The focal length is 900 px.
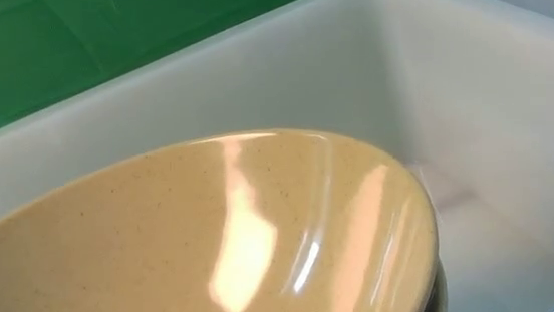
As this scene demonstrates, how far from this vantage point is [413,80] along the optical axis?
630mm

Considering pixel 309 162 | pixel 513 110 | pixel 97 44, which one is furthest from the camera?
pixel 97 44

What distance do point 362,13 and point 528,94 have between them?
189mm

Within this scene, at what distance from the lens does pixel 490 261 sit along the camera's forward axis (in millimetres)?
541

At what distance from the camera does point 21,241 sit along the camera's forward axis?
399mm

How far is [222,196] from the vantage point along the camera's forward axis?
398 mm

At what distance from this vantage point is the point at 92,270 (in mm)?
400

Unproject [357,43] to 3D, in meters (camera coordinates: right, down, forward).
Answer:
(0.058, -0.080, 0.643)

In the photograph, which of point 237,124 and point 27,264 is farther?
point 237,124

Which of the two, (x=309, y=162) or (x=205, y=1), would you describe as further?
(x=205, y=1)

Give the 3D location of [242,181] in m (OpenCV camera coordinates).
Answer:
(-0.015, 0.011, 0.394)

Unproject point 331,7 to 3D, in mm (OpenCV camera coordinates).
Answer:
(38, -105, 634)

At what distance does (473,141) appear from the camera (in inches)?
22.52

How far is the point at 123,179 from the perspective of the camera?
16.06 inches

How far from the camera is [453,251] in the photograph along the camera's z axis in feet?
1.839

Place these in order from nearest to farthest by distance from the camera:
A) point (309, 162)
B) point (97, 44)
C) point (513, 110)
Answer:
1. point (309, 162)
2. point (513, 110)
3. point (97, 44)

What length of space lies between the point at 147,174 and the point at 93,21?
0.906 ft

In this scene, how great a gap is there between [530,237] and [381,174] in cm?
24.8

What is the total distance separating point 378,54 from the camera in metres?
0.648

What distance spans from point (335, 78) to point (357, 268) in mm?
323

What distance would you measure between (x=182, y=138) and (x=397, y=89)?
15.8 centimetres

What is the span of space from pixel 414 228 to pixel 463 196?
0.324 m

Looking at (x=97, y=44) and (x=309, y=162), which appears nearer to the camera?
(x=309, y=162)
